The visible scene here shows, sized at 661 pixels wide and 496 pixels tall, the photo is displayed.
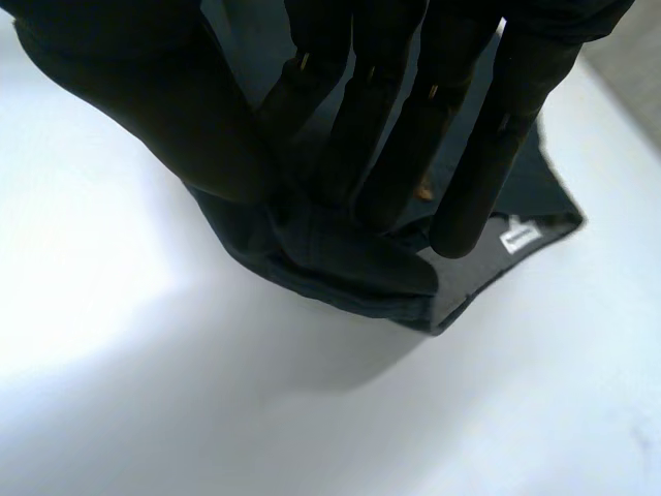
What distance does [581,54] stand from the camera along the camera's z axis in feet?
2.026

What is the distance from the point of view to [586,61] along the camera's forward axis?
2.003 ft

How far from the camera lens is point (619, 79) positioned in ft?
1.923

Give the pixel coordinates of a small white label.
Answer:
(520,240)

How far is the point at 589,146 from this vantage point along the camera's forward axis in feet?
1.608

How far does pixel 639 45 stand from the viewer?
557mm

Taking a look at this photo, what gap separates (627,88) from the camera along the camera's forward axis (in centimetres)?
58.0

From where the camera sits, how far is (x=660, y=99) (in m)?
0.554

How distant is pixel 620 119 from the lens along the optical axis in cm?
56.2
